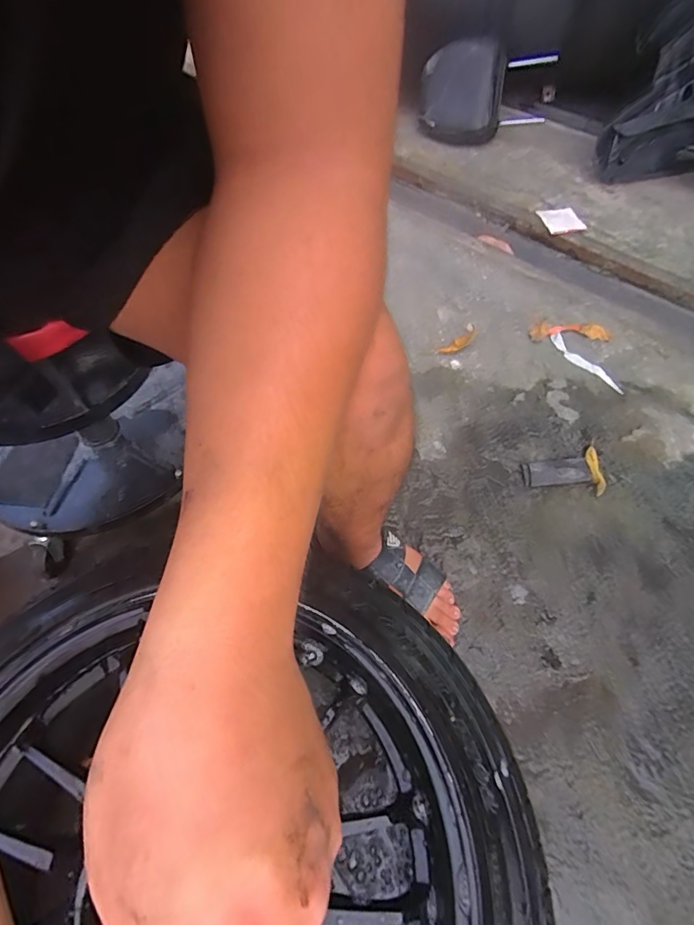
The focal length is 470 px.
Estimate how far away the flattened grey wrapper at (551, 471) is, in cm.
80.5
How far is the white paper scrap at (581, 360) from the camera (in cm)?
94.9
